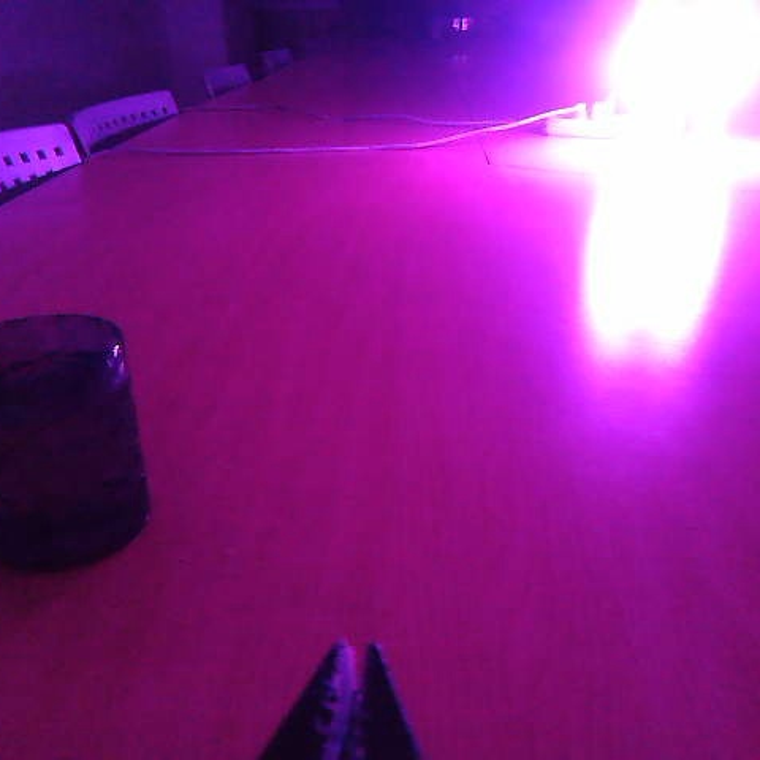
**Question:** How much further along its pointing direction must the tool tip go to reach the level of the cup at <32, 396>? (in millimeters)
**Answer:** 182 mm

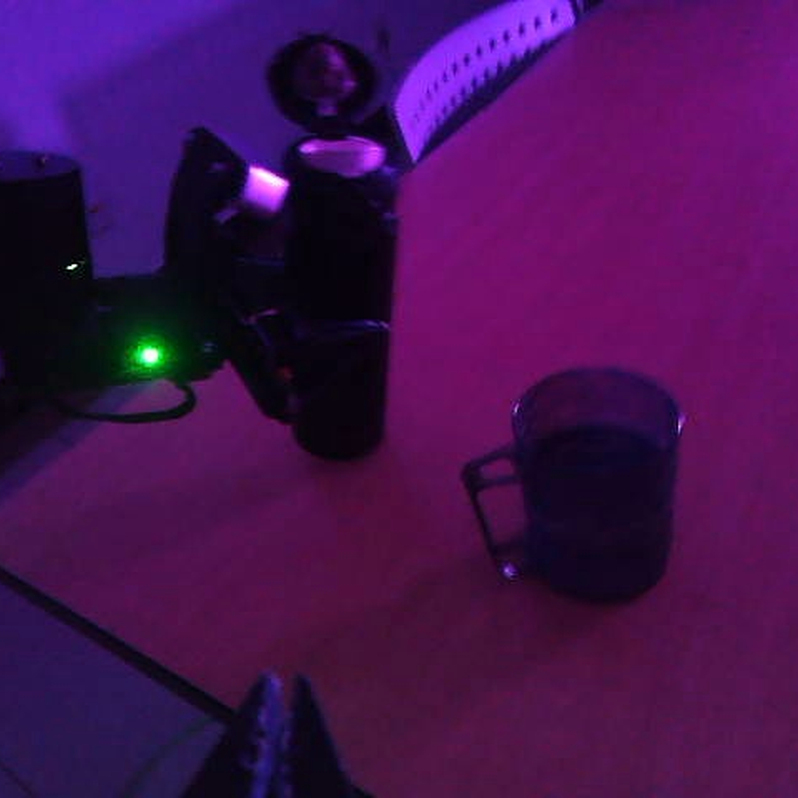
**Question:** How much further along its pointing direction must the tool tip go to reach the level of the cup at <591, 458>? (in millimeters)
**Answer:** 232 mm

